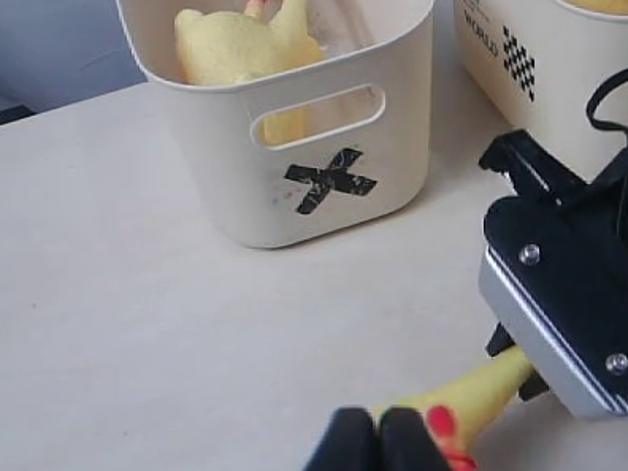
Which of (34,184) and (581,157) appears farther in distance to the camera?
(34,184)

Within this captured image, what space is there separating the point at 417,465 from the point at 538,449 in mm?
336

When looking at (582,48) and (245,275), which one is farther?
(245,275)

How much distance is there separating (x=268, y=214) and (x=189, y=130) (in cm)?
7.6

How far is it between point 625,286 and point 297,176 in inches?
9.66

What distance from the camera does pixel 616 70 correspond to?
0.45 meters

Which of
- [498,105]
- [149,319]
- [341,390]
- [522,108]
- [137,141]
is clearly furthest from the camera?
[137,141]

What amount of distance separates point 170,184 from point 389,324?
0.21 meters

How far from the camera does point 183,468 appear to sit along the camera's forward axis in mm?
429

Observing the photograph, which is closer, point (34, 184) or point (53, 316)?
point (53, 316)

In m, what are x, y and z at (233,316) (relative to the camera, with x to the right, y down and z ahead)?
(-0.050, 0.051, 0.496)

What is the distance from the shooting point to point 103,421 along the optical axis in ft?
1.50

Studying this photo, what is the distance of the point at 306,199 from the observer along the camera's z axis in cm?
49.4

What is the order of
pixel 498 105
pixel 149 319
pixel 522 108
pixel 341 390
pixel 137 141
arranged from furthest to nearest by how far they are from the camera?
pixel 137 141
pixel 498 105
pixel 522 108
pixel 149 319
pixel 341 390

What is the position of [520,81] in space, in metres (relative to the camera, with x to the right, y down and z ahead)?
(0.142, -0.106, 0.530)

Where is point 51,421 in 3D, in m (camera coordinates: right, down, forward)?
(-0.151, 0.107, 0.463)

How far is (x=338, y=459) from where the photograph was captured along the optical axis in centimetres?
9.7

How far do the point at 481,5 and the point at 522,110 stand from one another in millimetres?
80

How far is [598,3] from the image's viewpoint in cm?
51.2

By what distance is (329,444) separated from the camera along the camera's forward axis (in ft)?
0.33

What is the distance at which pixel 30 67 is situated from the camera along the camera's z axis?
2.782 ft

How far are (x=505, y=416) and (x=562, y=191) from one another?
167mm

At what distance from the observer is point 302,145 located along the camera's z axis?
1.508 feet
